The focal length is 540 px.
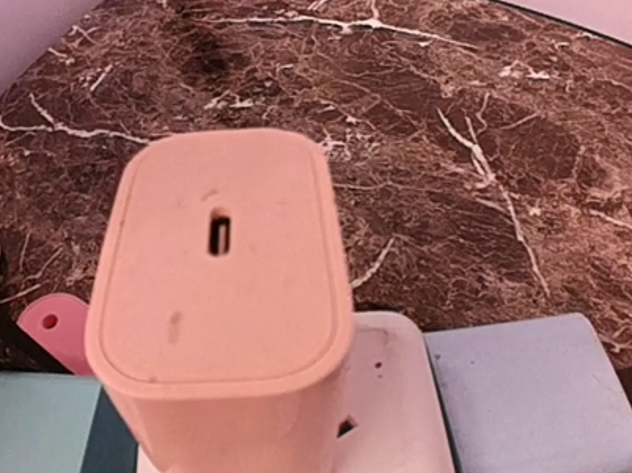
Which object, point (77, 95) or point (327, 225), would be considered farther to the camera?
point (77, 95)

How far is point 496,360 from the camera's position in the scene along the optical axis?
101 mm

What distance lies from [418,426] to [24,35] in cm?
67.7

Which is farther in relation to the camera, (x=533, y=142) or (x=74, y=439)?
(x=533, y=142)

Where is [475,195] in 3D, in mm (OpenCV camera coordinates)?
(109, -29, 358)

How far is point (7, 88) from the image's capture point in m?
0.572

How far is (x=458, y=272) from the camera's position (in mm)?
330

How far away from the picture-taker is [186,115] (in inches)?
17.65

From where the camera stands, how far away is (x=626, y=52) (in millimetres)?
417

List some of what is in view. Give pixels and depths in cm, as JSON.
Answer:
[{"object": "pale blue plug", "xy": [529, 410], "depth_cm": 9.3}, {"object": "teal plug", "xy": [33, 458], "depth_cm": 10.0}]

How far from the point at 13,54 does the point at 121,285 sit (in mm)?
658

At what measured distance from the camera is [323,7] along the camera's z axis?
1.656 ft

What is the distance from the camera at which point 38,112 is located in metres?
0.498

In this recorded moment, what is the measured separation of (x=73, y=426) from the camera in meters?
0.107

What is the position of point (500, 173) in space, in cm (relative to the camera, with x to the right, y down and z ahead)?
(13.1, -4.5, 36.5)

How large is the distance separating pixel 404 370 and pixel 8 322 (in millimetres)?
97

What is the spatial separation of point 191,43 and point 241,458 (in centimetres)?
51.3
